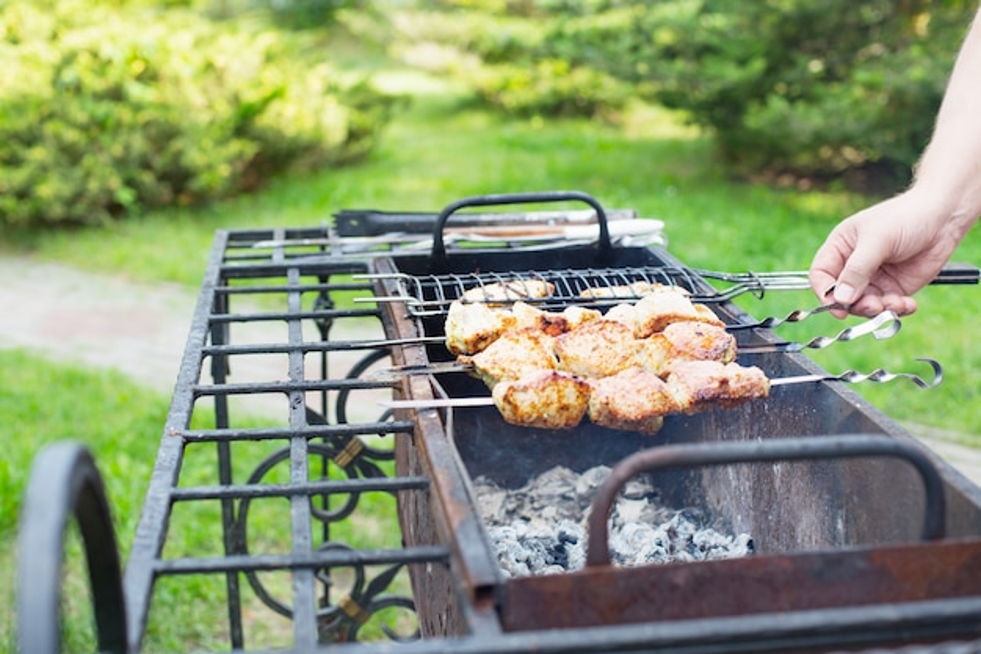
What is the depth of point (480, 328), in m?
2.36
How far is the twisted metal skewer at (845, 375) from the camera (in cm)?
208.4
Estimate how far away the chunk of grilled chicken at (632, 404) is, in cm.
212.5
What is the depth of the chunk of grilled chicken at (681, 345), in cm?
230.7
